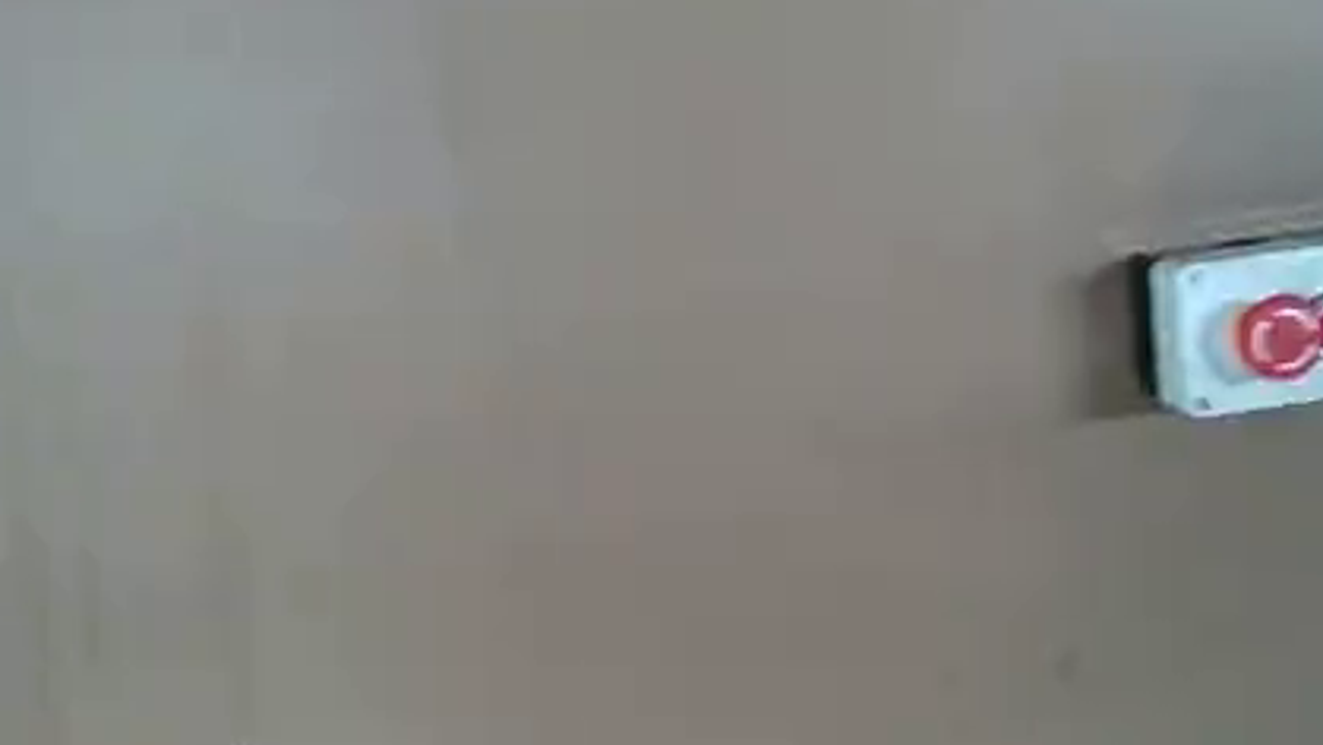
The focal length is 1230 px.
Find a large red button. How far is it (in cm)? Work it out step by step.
Position in the image: (1277, 333)
Opposite edges: (1266, 298), (1292, 376)
Apparent size = √((1292 − 1266)² + (376 − 298)²) = 82 px
Real size ≈ 3.7 cm
Distance = focal length × real size / apparent size = 1230 × 3.7 / 82 = 55.5 cm
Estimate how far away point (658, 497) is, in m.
0.632
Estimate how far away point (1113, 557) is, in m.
0.642
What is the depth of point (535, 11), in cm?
58.8
